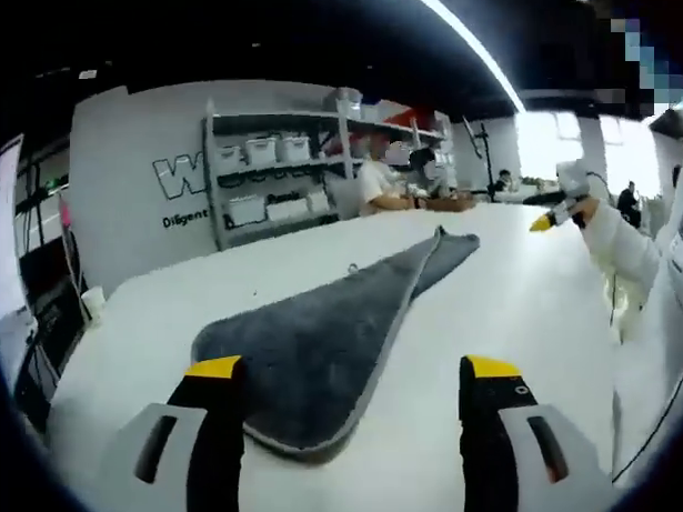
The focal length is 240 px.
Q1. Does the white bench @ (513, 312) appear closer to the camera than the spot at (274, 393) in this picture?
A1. No

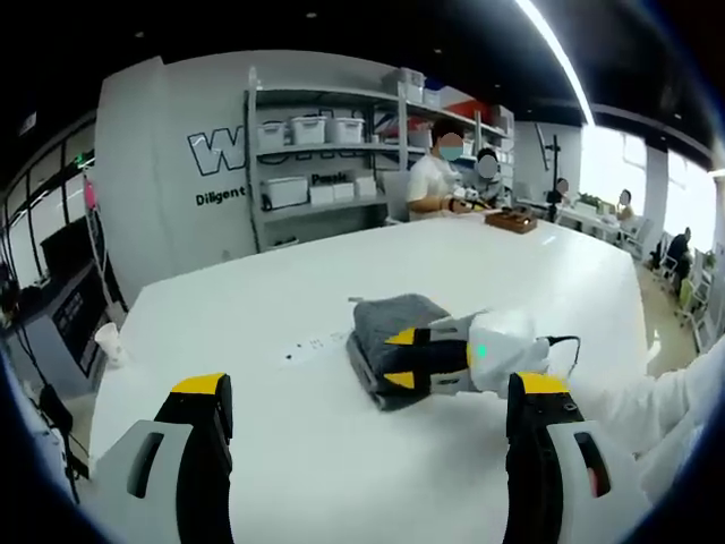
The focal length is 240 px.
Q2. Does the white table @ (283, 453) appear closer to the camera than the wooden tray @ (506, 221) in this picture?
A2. Yes

